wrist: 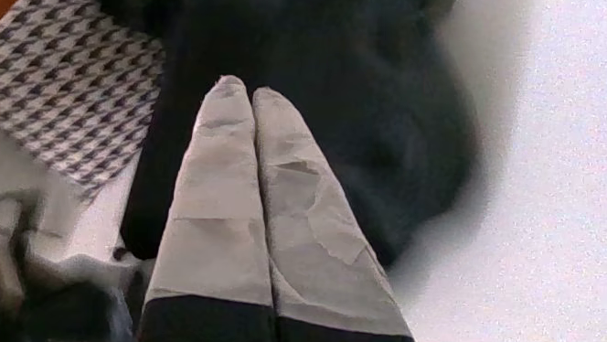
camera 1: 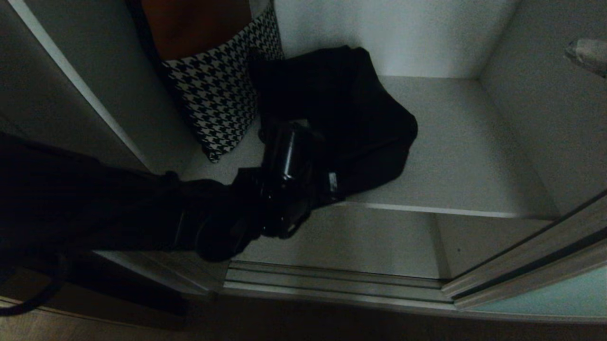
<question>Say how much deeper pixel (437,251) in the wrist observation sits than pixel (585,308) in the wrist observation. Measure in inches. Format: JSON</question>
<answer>{"value_in": 2.2}</answer>
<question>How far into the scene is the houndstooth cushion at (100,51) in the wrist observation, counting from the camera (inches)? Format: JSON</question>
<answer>{"value_in": 22.2}</answer>
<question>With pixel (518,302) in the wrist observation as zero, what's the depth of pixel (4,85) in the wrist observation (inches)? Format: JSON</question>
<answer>{"value_in": 6.5}</answer>
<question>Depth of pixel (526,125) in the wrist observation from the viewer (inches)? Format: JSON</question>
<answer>{"value_in": 16.4}</answer>
